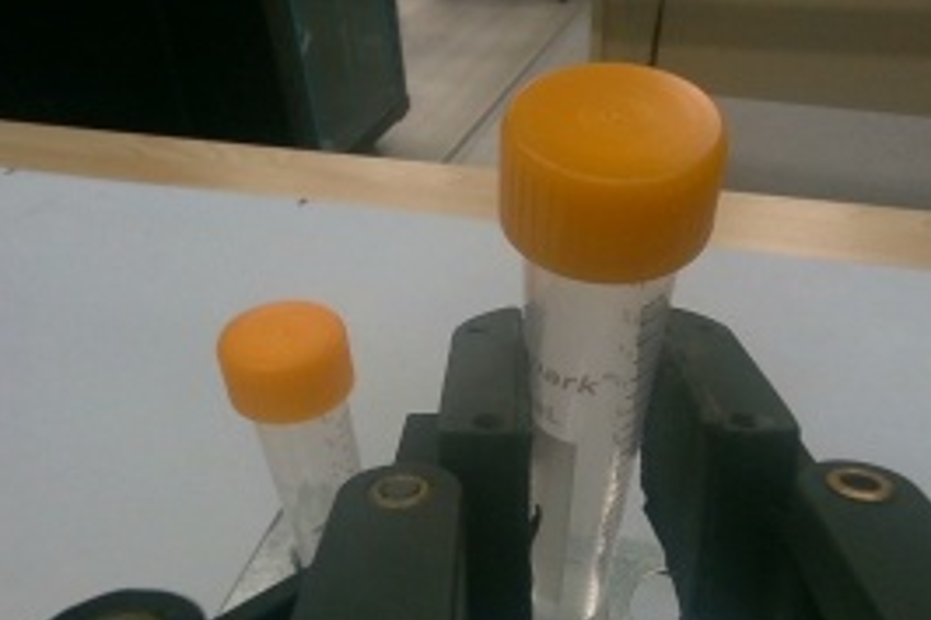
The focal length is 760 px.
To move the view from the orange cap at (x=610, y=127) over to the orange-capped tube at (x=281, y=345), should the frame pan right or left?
left
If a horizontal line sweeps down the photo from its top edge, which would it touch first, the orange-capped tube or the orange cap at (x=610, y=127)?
the orange cap
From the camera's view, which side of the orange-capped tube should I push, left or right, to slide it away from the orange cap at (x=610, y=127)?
right
